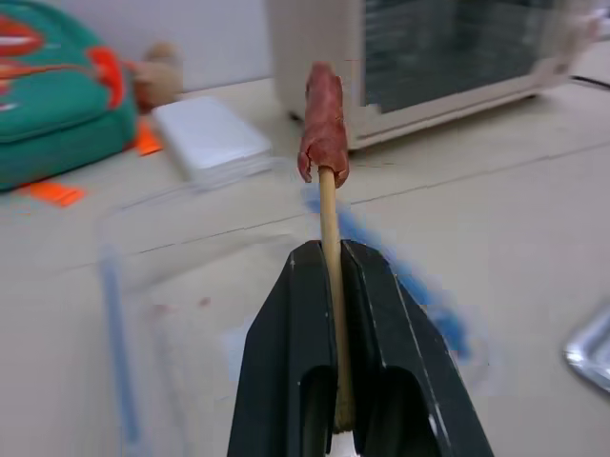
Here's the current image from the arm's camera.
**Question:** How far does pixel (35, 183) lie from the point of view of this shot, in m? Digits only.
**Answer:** 0.395

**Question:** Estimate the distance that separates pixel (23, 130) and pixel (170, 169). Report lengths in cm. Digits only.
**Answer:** 13.5

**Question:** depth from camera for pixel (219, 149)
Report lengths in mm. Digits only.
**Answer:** 369

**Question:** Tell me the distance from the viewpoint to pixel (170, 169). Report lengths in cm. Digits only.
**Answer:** 40.0

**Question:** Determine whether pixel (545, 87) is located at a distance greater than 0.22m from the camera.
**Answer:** Yep

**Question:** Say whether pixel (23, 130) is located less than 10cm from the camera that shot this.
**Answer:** Nope

